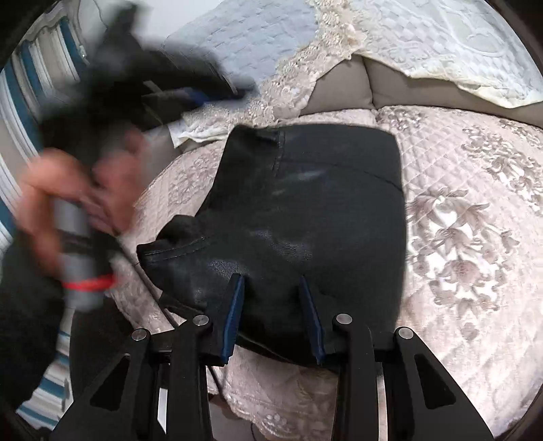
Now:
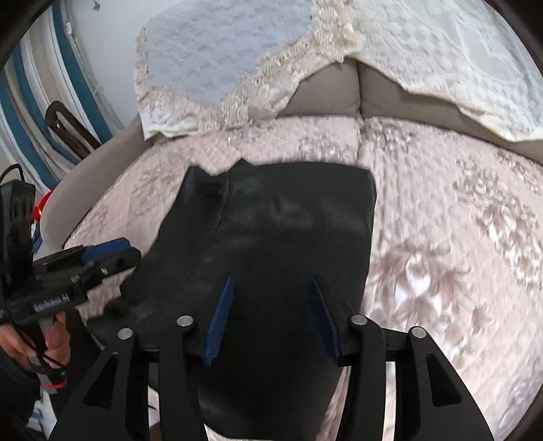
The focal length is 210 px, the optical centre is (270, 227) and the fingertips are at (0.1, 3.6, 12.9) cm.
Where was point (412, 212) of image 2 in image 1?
[430, 169]
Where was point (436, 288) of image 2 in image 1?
[463, 219]
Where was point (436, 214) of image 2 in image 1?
[451, 168]
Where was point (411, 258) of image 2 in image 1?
[436, 200]
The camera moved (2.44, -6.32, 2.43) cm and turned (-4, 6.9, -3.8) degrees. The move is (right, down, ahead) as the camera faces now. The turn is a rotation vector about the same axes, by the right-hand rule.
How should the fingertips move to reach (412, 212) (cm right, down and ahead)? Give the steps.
Match in image 1: (430, 169)
Lens distortion: too large to triangulate
Depth by eye ≈ 21.0 cm
Right of the camera ≈ 17.1 cm
Down from the camera ≈ -1.8 cm
From the fingertips = (right, down, depth) − fingertips = (17.1, -1.8, 21.0) − (0.1, 3.6, 12.9) = (17.0, -5.4, 8.1) cm
Would the fingertips close on that exact spot? no
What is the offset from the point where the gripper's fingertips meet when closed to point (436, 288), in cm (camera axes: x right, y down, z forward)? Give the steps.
Match in image 1: (463, 219)
Lens distortion: too large to triangulate
Depth by eye ≈ 14.3 cm
Right of the camera ≈ 15.6 cm
Down from the camera ≈ 5.6 cm
From the fingertips = (right, down, depth) − fingertips = (15.6, 5.6, 14.3) − (0.1, 3.6, 12.9) = (15.5, 2.0, 1.4) cm
Would the fingertips close on that exact spot? no
